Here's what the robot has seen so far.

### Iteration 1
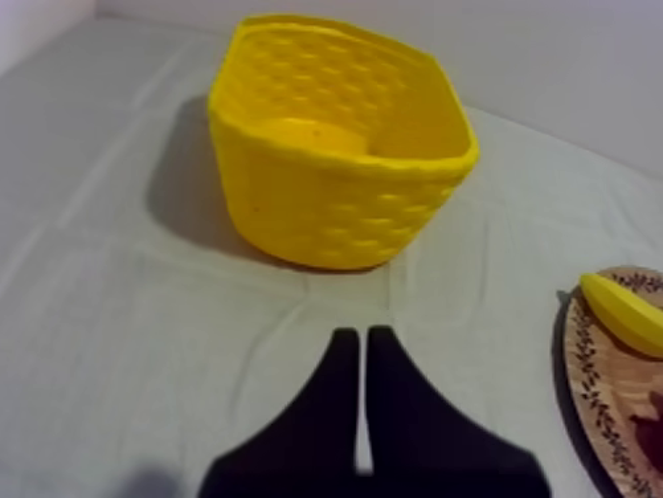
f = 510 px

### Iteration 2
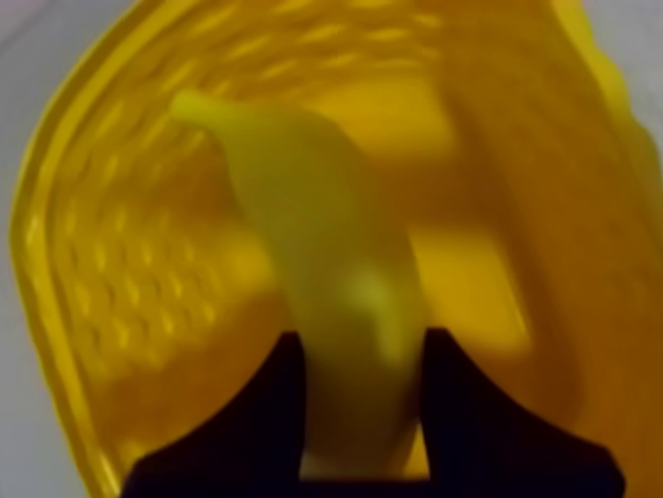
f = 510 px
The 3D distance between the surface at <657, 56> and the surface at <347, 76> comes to 6 inches.
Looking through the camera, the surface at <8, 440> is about 13 inches away.
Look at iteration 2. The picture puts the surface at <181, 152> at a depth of 8 inches.
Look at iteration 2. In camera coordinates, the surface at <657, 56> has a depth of 7 inches.
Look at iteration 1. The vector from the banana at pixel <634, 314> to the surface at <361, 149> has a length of 12 inches.
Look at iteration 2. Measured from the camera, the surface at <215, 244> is 9 inches away.
